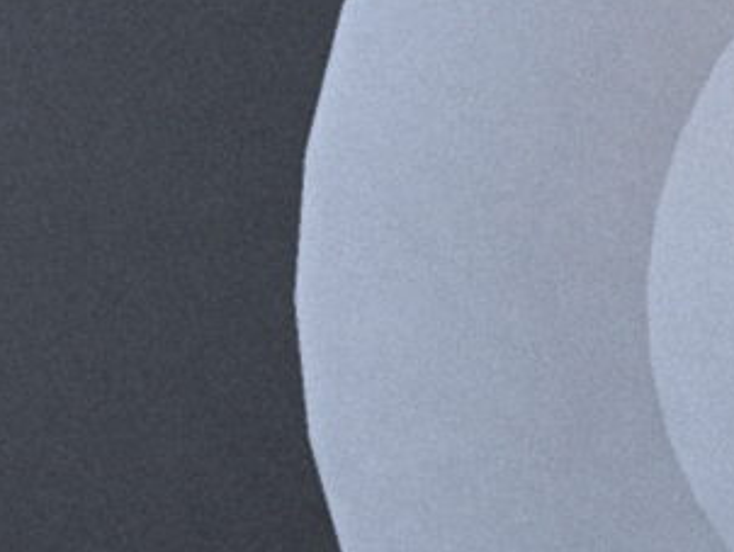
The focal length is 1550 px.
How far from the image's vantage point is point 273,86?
0.200 meters

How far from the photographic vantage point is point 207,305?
20.5 centimetres

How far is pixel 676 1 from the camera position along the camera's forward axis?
185 mm

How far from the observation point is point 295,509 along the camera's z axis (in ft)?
0.682

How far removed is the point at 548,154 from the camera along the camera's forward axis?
0.187m

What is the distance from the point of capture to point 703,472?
0.644 ft

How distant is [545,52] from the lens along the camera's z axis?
0.602ft

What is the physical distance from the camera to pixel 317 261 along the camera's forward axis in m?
0.183

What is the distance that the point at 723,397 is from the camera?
0.195 meters
